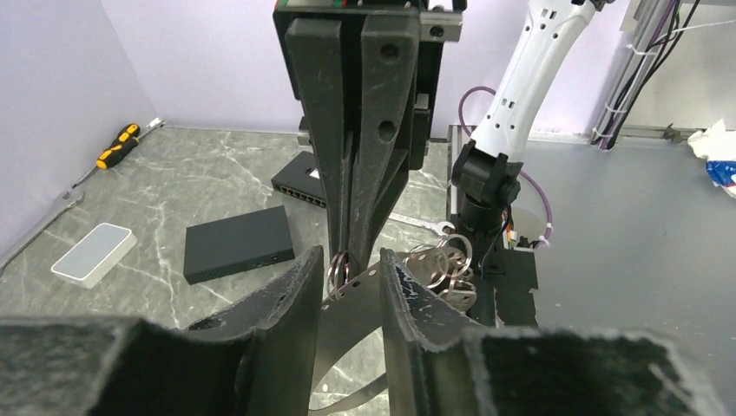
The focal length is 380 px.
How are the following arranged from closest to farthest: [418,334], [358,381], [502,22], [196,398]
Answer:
1. [196,398]
2. [418,334]
3. [358,381]
4. [502,22]

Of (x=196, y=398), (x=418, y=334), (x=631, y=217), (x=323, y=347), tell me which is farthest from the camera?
(x=631, y=217)

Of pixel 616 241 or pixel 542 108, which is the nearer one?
pixel 616 241

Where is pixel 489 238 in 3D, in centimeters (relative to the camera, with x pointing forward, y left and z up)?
(56.1, -18.3, -4.2)

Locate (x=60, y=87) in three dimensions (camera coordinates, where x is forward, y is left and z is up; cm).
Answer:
(68.0, 56.3, 22.5)

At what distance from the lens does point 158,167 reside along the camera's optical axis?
29.85 inches

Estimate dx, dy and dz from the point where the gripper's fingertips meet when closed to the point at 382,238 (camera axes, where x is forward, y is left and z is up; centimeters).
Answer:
(44.6, -3.0, -2.7)

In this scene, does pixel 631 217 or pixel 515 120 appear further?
pixel 631 217

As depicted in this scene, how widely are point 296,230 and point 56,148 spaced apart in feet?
1.600

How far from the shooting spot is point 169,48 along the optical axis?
2.585ft

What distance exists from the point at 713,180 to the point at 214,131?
0.985 m

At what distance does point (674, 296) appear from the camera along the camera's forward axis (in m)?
0.499

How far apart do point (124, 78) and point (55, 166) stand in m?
0.249

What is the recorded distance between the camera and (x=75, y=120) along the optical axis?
0.716 metres

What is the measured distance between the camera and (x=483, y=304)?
1.647 feet

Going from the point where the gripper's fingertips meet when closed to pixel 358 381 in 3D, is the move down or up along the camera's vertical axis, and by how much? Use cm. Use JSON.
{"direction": "down", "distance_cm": 18.5}

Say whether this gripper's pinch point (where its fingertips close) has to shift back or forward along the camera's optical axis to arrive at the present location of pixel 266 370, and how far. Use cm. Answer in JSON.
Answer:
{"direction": "back", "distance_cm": 8.4}

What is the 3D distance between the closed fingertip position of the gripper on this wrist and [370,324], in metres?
0.055

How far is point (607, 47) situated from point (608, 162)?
8.18 inches

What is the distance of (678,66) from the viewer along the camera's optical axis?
0.701 meters

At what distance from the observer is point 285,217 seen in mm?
605

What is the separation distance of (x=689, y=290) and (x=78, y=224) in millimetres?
960

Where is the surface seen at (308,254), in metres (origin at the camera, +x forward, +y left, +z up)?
(0.133, 0.021, -0.016)

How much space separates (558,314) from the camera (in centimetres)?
48.7

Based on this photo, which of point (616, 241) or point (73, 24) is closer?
point (616, 241)

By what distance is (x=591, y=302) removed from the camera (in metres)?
0.496

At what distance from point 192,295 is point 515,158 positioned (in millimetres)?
485
